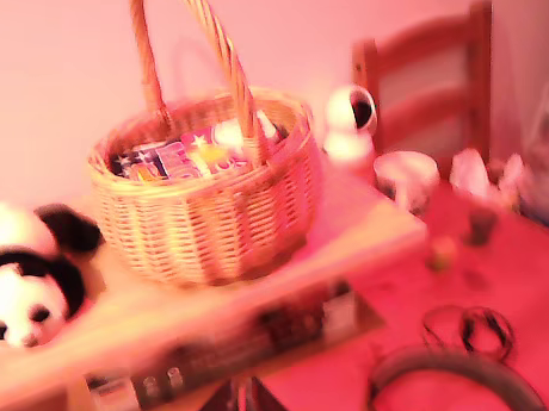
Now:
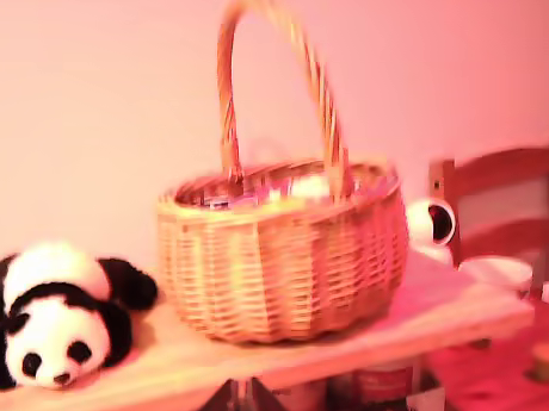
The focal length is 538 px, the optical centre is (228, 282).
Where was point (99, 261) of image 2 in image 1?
[41, 216]
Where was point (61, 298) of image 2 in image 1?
[14, 269]
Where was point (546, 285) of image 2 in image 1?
[456, 158]
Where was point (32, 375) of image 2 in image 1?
[1, 338]
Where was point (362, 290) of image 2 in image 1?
[281, 233]
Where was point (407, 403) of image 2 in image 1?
[324, 308]
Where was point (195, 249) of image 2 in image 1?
[131, 215]
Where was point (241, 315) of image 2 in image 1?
[178, 266]
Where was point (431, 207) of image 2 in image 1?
[352, 96]
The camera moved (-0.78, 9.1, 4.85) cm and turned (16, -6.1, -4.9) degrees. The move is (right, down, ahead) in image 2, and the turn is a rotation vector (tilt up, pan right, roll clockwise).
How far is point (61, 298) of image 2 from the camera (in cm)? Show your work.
In image 1: (14, 269)
Lens distortion: small
Without the rotation = (14, 269) rotated by (-16, 6.1, 4.9) degrees = (69, 404)
Parallax in y = 404 - 298 = 106 px
Pixels from centre = 404 - 282 = 122 px
Depth = (focal length · move down - pixels from centre · move ahead) / parallax = (538 · 9.1 - 122 · 4.85) / 106 = (4895.8 - 591.7) / 106 = 4304.1 / 106 = 40.6 cm
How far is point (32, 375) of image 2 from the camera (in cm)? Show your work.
In image 1: (1, 338)
Lens distortion: small
Without the rotation = (1, 338) rotated by (-16, 6.1, 4.9) degrees = (43, 475)
Parallax in y = 475 - 375 = 100 px
Pixels from centre = 475 - 282 = 193 px
Depth = (focal length · move down - pixels from centre · move ahead) / parallax = (538 · 9.1 - 193 · 4.85) / 100 = (4895.8 - 936.05) / 100 = 3959.75 / 100 = 39.6 cm
